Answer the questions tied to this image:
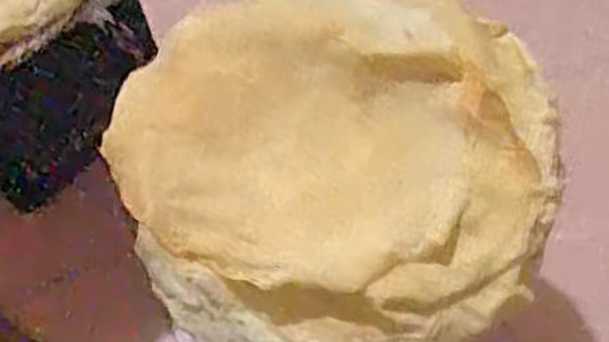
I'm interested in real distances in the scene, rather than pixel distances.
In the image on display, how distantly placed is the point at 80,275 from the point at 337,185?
1.809ft

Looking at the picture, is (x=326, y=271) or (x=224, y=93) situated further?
(x=224, y=93)

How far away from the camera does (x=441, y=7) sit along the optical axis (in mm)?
883

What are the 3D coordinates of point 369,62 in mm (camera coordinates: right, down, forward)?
(71, -117, 903)

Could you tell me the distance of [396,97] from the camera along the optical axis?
888 millimetres

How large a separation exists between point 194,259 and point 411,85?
11.48 inches

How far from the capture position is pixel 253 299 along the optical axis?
80.6cm

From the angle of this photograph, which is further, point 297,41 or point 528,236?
point 297,41

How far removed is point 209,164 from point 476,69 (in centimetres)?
29.6

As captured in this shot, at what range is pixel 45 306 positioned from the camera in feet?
4.088

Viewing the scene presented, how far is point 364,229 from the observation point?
0.834 meters

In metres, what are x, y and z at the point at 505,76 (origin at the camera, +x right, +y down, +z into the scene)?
(0.211, -0.100, 0.861)

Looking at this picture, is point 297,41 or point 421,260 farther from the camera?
point 297,41

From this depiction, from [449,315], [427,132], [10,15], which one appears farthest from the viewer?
[10,15]

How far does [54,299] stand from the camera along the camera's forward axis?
124.7 centimetres

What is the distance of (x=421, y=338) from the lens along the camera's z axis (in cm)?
79.3

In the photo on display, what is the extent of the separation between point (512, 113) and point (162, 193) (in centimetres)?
36.7

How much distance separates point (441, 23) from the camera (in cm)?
87.8

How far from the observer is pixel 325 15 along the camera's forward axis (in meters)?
0.931

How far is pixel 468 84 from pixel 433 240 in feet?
0.567

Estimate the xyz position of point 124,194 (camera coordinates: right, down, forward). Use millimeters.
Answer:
(-177, 24, 842)

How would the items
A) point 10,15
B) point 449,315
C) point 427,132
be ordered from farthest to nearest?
point 10,15
point 427,132
point 449,315

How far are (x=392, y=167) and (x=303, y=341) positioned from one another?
204mm
